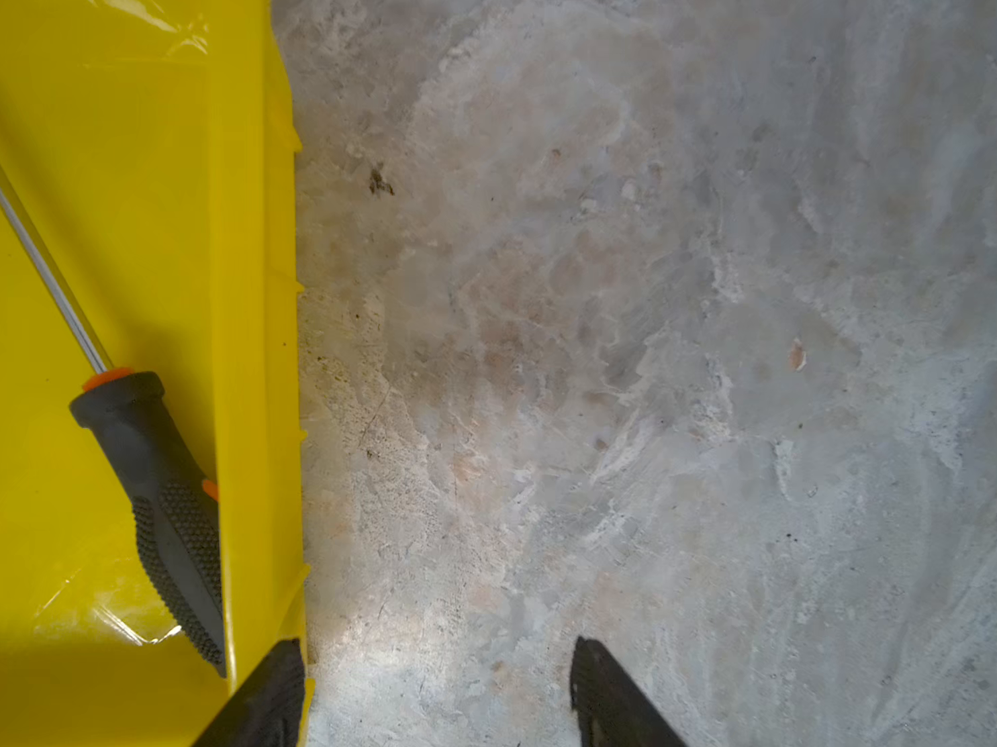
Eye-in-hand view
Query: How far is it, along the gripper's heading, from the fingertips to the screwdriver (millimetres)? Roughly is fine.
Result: about 56 millimeters
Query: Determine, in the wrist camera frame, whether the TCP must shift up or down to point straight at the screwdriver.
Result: up
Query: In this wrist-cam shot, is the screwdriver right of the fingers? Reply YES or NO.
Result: NO
